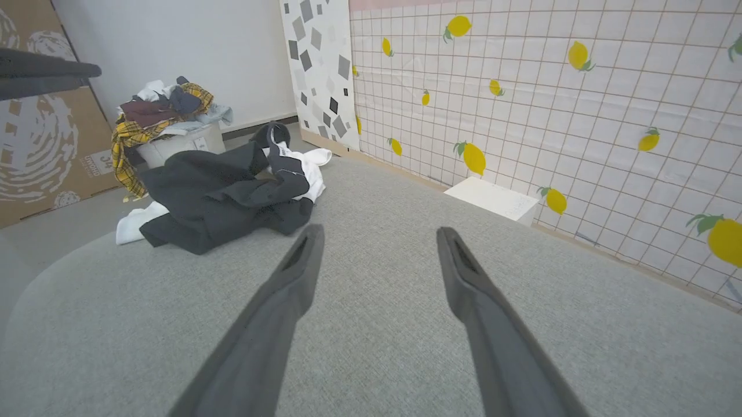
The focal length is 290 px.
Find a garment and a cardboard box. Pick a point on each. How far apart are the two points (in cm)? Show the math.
Garment: at (222, 203), depth: about 31.8 cm
Cardboard box: at (55, 131), depth: about 115.0 cm
Offset in the image plane: about 122.3 cm
Depth offset = 115.0 - 31.8 = 83.2 cm
Total distance = sqrt(offset in the image plane^2 + depth offset^2) = sqrt(122.3^2 + 83.2^2) = 147.9 cm
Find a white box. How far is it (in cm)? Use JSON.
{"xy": [202, 139], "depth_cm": 129.1}
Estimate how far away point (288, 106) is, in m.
1.998
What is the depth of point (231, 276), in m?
0.287
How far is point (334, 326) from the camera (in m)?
0.229
